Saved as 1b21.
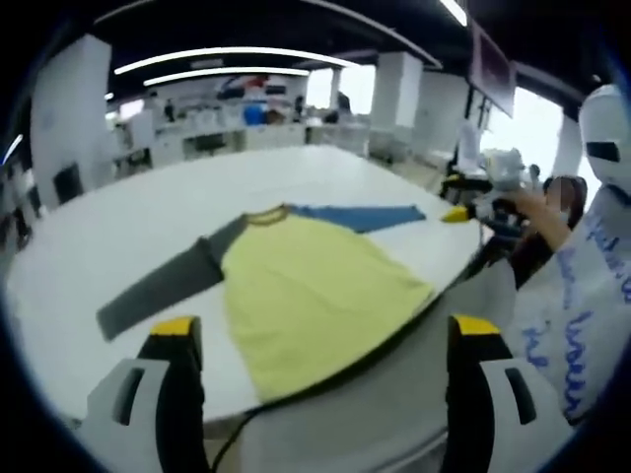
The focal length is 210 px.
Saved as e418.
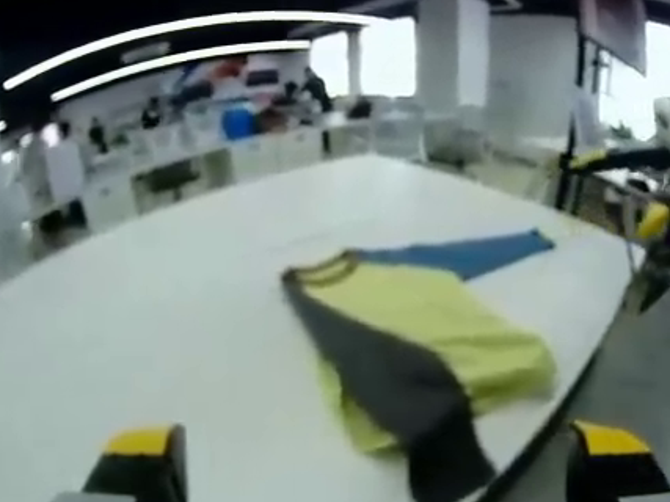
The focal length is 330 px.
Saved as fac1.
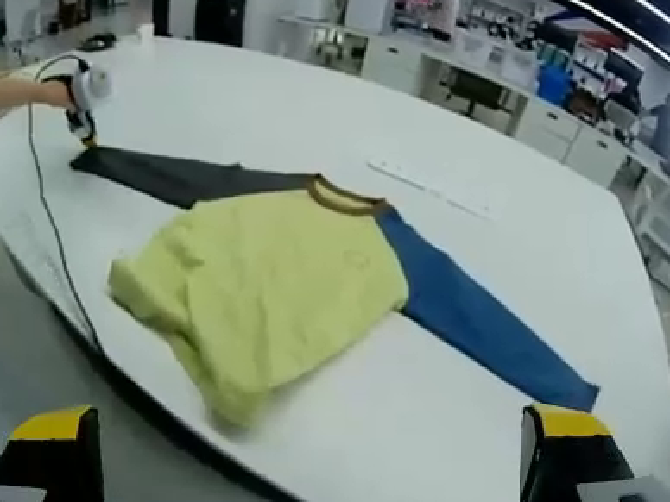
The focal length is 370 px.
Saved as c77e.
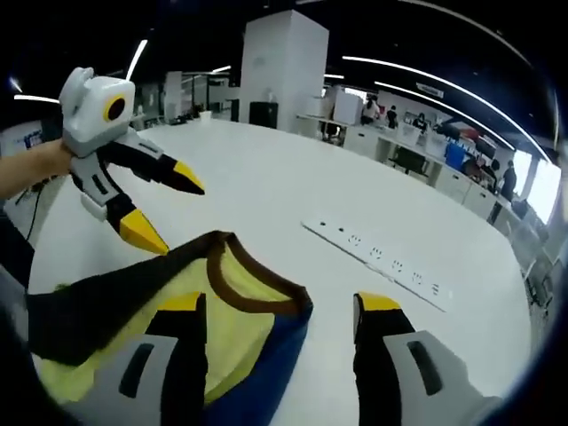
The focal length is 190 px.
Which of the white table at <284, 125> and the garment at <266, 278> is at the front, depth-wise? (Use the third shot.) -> The garment
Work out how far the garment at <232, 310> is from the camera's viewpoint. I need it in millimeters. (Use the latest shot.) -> 178 mm
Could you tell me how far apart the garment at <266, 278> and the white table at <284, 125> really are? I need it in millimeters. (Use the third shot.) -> 481 mm
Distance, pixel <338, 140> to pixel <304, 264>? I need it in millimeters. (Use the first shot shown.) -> 2335 mm
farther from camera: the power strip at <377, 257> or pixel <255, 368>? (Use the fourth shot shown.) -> The power strip at <377, 257>
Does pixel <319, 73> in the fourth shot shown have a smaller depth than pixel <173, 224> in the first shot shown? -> No
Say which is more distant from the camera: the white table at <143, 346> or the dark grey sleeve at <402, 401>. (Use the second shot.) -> The white table
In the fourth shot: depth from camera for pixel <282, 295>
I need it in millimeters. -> 199 mm
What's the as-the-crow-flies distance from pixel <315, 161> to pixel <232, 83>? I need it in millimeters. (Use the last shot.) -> 3291 mm
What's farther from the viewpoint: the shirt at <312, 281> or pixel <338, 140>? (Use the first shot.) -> Pixel <338, 140>
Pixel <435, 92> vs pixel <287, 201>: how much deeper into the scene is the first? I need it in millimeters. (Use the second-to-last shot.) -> 2287 mm
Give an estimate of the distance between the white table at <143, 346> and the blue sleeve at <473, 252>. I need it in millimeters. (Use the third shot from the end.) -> 622 mm
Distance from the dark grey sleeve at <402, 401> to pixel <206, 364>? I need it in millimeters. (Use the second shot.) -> 269 mm
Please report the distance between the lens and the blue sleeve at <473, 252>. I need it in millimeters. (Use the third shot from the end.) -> 623 mm
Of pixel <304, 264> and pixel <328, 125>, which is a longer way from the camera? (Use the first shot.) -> Pixel <328, 125>
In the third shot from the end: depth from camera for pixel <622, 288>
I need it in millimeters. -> 480 mm
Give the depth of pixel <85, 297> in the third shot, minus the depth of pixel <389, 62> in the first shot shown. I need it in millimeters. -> -2878 mm
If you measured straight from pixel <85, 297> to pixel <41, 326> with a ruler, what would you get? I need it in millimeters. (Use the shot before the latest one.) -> 71 mm
